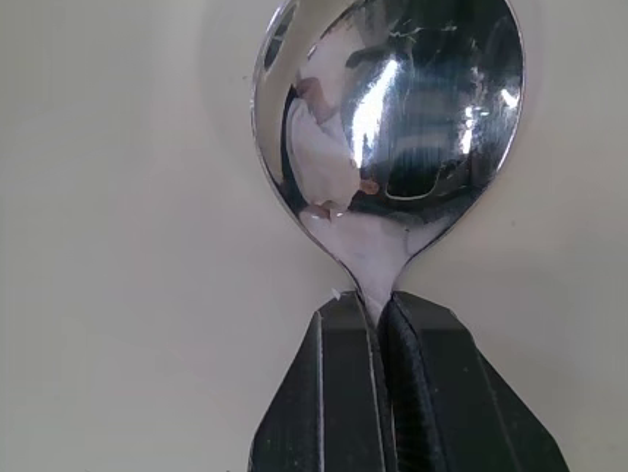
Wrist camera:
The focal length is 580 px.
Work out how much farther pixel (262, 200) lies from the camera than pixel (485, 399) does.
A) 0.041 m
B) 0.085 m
A) 0.041 m
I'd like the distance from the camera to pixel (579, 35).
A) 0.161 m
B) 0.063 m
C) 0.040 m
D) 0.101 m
D) 0.101 m
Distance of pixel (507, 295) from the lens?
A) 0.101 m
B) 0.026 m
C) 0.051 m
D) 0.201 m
A) 0.101 m
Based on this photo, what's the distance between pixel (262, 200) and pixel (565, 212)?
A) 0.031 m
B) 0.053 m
B) 0.053 m
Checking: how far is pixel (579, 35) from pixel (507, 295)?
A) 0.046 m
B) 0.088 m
A) 0.046 m
